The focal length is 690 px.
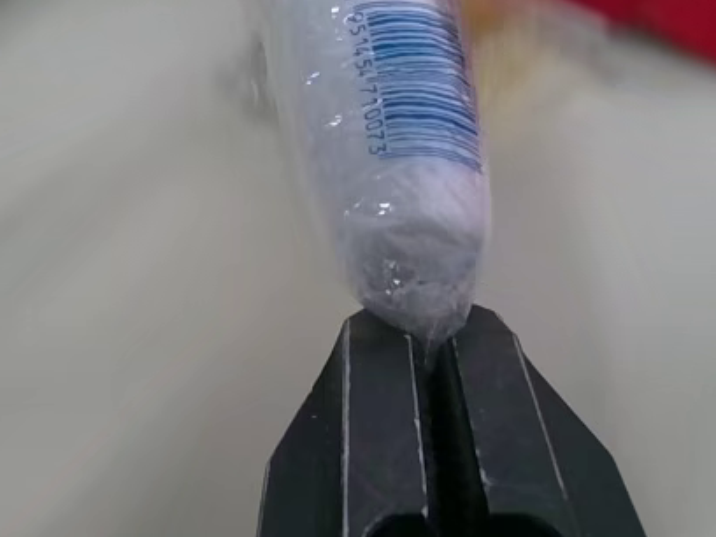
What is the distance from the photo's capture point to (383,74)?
3.68 inches

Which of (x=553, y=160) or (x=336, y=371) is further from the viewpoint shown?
(x=553, y=160)

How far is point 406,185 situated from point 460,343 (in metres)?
0.02

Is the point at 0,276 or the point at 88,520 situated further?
the point at 0,276

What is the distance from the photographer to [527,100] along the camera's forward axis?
0.18 m

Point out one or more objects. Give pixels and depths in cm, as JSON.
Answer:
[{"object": "plastic-wrapped white roll", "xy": [378, 104], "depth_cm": 9.2}]

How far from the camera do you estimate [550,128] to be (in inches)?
6.99

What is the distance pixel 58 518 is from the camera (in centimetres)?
13.5

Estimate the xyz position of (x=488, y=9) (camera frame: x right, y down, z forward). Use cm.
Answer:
(3.7, -7.4, 19.9)

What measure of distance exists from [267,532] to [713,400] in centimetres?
10.5

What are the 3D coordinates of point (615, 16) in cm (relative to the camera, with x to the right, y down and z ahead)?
(7.1, -6.9, 19.2)

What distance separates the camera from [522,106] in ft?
0.60

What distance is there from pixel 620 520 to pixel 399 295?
0.04 metres

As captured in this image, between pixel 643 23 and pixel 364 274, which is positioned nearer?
pixel 364 274

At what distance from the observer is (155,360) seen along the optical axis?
0.15 meters

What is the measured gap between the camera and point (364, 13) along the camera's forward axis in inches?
3.84

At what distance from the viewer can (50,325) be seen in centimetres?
16.0
